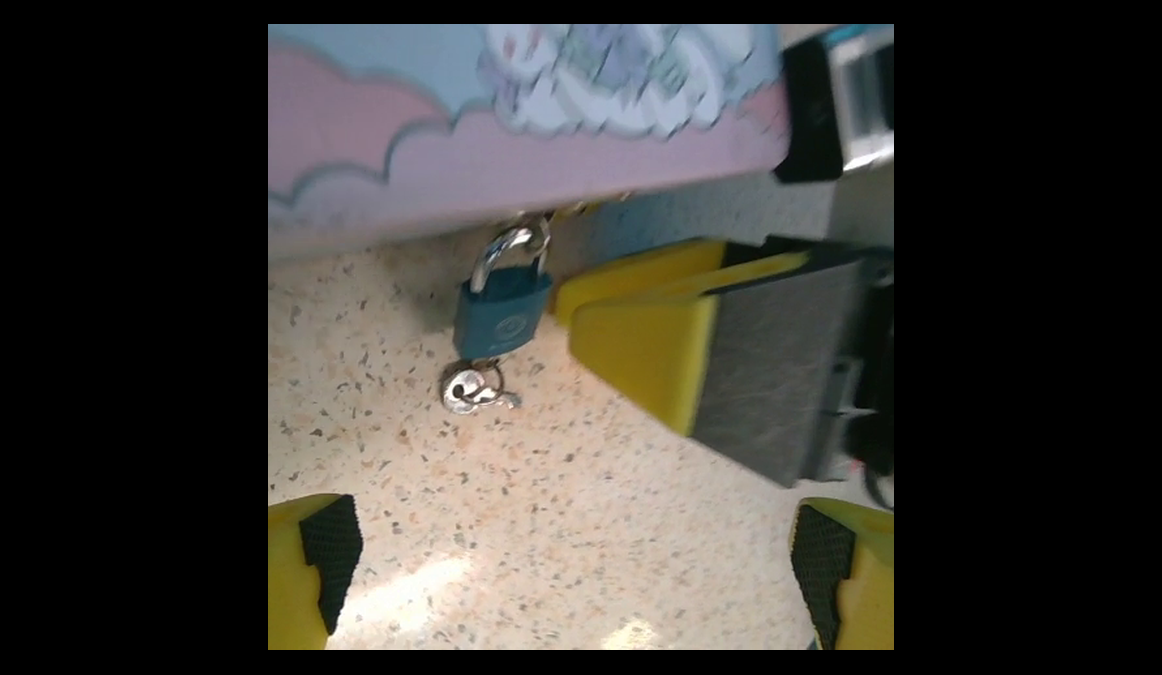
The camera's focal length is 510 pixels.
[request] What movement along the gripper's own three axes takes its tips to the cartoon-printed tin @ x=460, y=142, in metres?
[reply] 0.016 m to the left, then 0.065 m up, then 0.007 m forward.
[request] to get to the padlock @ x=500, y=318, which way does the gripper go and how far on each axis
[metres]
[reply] 0.019 m to the left, then 0.015 m up, then 0.055 m forward.
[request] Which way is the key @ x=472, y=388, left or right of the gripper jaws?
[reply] Left.
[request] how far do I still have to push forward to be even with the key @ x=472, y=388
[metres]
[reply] 0.065 m.
